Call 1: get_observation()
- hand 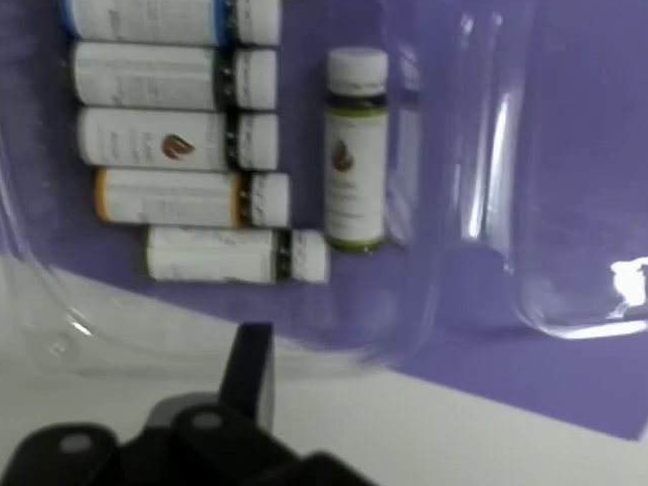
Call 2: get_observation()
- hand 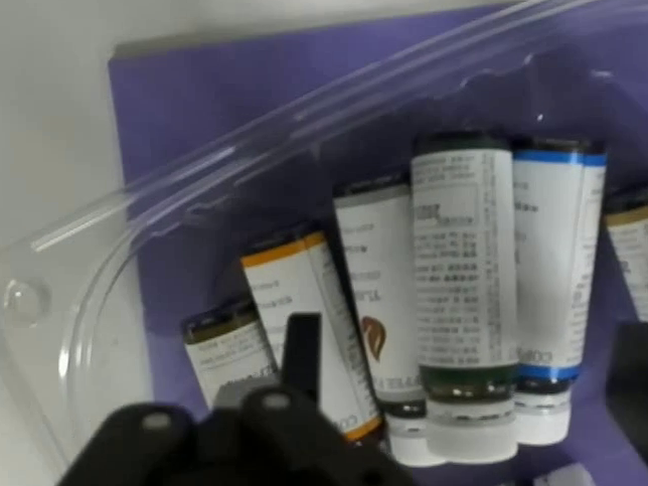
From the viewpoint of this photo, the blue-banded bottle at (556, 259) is 178 millimetres away.
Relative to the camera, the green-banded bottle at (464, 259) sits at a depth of 182 millimetres.
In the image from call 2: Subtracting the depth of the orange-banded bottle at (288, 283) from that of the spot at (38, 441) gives 57 millimetres.
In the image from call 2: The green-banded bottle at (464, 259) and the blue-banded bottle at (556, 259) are 22 millimetres apart.
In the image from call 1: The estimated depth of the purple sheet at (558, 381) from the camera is 348 millimetres.
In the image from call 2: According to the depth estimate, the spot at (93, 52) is 226 millimetres from the camera.
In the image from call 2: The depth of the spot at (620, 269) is 197 millimetres.
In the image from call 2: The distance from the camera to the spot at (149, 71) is 221 millimetres.
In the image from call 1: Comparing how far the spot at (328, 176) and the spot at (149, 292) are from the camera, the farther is the spot at (149, 292).
